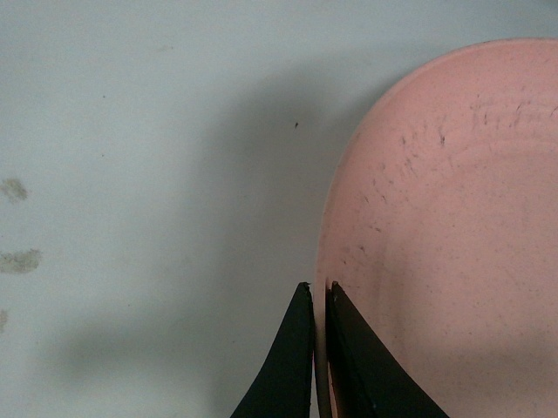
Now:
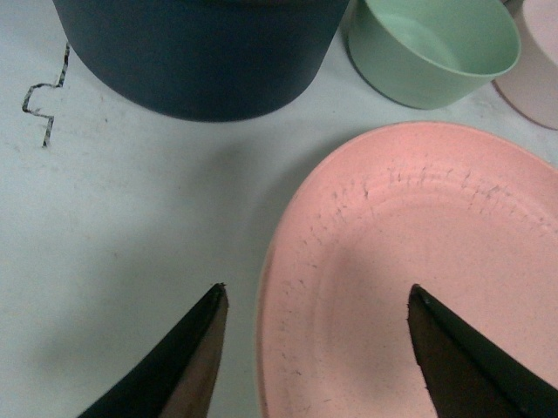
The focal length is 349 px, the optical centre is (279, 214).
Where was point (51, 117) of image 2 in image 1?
out of view
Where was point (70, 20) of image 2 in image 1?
out of view
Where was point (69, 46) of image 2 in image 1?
out of view
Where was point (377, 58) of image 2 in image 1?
out of view
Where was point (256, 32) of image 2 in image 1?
out of view
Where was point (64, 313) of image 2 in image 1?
out of view
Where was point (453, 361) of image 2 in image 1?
on the gripper
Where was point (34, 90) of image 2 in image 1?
out of view
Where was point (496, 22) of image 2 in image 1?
out of view
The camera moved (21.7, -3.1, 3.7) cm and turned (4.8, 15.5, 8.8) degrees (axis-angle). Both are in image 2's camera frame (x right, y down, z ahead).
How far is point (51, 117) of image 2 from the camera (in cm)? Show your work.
Same point in image 1: out of view, so can't triangulate
Depth ≈ 17.7 cm
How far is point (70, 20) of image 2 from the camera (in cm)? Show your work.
Same point in image 1: out of view, so can't triangulate
Depth ≈ 16.3 cm
